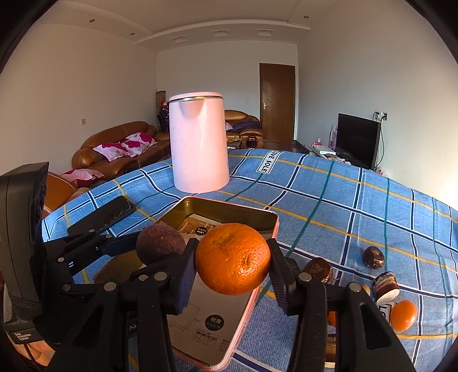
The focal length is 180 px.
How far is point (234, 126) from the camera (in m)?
3.366
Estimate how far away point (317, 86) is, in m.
2.473
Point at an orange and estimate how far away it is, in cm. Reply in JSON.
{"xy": [232, 255], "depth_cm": 8.9}
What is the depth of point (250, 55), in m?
3.172
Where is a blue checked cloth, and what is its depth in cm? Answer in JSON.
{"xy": [334, 209], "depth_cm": 30.2}
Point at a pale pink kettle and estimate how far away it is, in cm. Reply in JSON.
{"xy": [197, 128], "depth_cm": 32.3}
